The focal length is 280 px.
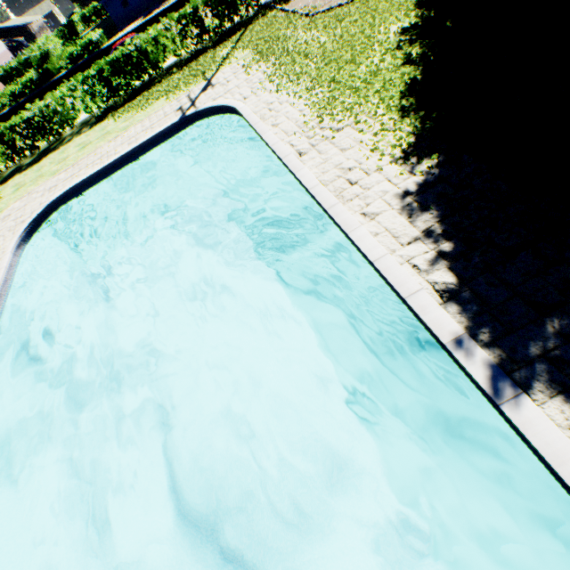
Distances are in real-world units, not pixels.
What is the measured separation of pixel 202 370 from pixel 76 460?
415 centimetres

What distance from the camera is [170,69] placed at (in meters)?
16.2

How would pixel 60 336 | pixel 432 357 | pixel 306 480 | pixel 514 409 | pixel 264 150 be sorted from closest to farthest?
1. pixel 514 409
2. pixel 432 357
3. pixel 306 480
4. pixel 264 150
5. pixel 60 336

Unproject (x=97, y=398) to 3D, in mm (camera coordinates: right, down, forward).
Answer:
(-5725, 3468, 8703)

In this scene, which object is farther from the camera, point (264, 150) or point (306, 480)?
point (264, 150)

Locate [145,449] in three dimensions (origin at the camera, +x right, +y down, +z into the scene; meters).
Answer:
(-3.48, 4.10, 7.12)

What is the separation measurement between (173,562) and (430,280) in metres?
7.06

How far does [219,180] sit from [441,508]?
14.0 metres

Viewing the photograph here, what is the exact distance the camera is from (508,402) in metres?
3.16

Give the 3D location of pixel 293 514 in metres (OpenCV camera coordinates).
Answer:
(0.16, 4.22, 5.24)

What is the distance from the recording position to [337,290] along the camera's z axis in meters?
7.68

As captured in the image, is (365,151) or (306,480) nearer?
(306,480)

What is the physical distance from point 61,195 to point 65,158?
4.12 metres

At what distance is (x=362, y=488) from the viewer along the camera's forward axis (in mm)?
5082

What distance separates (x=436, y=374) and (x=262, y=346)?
13.6 ft

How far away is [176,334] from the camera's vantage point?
29.5 ft

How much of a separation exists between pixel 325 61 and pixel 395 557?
503 inches

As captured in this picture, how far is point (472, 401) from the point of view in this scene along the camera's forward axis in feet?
13.3

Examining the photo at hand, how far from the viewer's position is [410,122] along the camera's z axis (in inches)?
251

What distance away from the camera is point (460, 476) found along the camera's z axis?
469 centimetres

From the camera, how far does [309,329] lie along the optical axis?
7316mm

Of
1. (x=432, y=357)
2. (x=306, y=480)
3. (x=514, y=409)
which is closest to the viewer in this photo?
(x=514, y=409)

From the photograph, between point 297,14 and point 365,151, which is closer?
point 365,151
